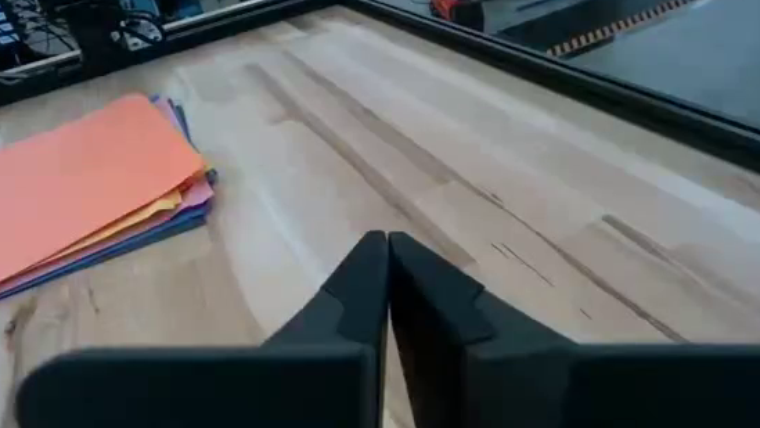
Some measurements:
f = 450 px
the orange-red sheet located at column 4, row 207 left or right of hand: left
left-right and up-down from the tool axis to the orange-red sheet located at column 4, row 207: 294 millimetres to the left / 92 millimetres down
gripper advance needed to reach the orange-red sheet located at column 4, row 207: 240 millimetres
